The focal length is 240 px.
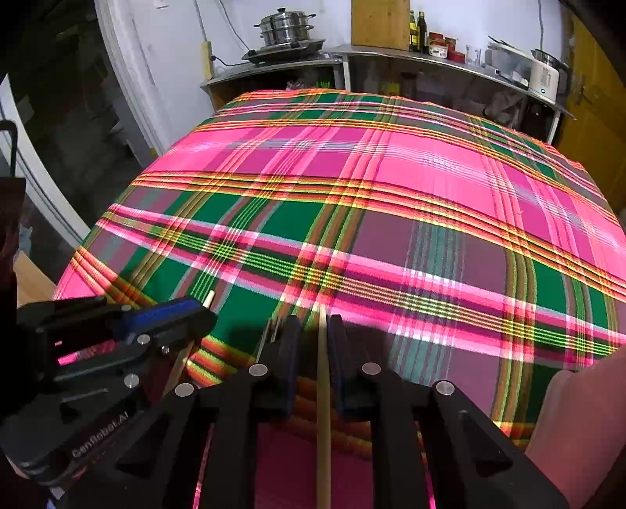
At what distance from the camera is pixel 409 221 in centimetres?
15.1

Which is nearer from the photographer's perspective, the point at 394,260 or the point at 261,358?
the point at 261,358

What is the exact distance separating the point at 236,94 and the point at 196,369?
1.44 metres

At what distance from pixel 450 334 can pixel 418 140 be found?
0.20m

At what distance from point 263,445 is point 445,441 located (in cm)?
8.6

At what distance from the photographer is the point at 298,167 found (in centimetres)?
20.5

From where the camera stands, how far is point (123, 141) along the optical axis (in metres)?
1.66

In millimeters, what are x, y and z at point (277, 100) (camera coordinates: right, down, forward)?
(-61, -297, 365)

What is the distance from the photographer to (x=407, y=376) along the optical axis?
10.2 centimetres

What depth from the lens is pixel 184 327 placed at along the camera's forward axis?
11.3 cm

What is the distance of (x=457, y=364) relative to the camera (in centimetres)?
10.0

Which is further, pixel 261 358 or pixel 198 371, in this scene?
pixel 198 371

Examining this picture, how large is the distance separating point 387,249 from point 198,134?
0.35 metres

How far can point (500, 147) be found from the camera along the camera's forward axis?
214mm

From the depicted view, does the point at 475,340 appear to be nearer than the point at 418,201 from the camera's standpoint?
Yes

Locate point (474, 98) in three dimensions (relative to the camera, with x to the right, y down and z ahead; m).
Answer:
(0.877, -0.881, 0.836)

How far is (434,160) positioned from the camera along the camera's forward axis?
187 millimetres
